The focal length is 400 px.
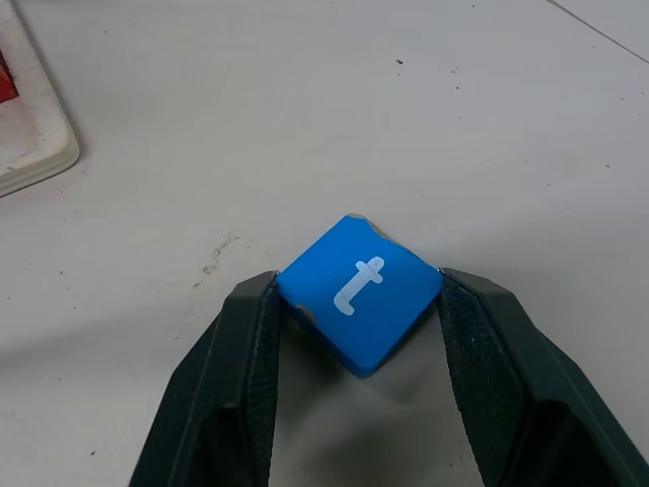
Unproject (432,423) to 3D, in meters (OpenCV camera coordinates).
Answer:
(0.025, 0.040, 0.089)

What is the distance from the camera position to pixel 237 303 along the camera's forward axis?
8.2 centimetres

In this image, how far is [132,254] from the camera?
112 mm

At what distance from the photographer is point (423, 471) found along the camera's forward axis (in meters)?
0.08

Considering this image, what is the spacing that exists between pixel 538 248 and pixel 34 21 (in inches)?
7.98

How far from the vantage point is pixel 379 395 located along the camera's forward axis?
0.303 feet

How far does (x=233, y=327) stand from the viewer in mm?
74

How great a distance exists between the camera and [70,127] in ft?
0.43

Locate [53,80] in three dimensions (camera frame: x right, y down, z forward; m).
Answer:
(-0.097, -0.060, 0.144)

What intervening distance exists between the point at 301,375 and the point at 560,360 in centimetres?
5.4

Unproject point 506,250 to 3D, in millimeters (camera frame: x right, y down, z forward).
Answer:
(52, 2, 110)

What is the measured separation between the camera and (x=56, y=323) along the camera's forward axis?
0.333ft

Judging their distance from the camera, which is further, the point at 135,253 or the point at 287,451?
the point at 135,253

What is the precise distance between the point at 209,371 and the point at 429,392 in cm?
5.3

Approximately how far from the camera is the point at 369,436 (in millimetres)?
88

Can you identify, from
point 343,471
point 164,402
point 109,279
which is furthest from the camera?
point 109,279

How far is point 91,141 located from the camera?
130mm

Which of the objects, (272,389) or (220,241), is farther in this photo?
(220,241)

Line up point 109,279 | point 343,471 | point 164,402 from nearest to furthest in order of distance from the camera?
point 164,402
point 343,471
point 109,279

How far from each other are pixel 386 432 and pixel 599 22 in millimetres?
185

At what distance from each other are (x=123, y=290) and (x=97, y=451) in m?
0.04

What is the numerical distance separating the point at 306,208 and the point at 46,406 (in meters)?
0.08

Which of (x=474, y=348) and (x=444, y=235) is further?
(x=444, y=235)
